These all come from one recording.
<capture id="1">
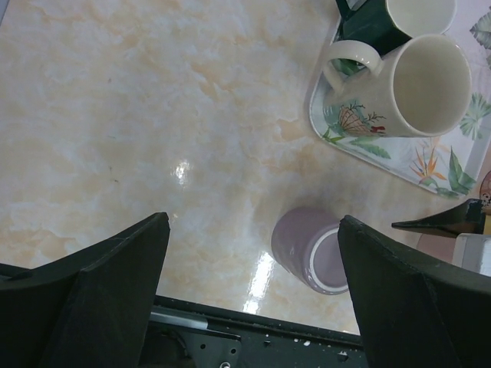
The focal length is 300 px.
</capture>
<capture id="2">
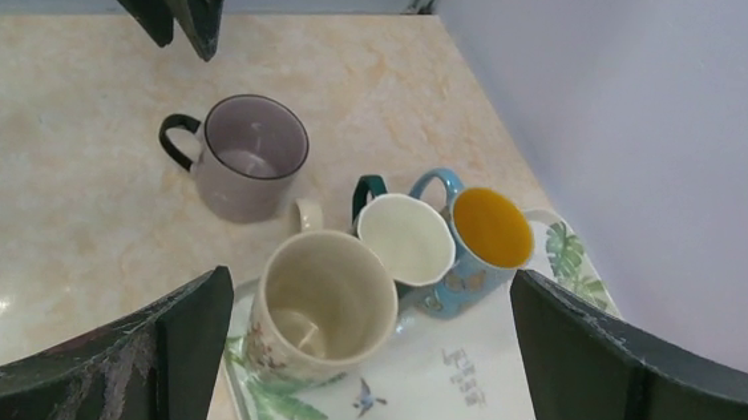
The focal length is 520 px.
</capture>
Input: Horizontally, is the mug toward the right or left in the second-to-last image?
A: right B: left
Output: A: right
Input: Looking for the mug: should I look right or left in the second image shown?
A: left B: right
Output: A: left
